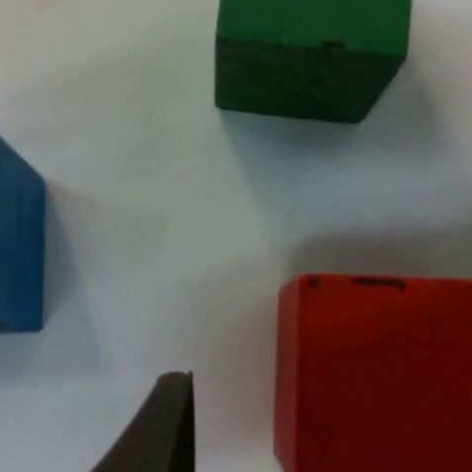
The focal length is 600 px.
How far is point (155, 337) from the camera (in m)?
0.185
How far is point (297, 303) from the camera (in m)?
0.140
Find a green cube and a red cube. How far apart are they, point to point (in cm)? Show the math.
Green cube: at (310, 53), depth ≈ 15.3 cm
Red cube: at (392, 372), depth ≈ 13.6 cm
Gap across the image ≈ 7.9 cm
Depth gap = 15.3 − 13.6 = 1.7 cm
Total distance = √(gap across the image² + depth gap²) = √(7.9² + 1.7²) = 8.1 cm
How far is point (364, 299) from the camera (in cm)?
13.9
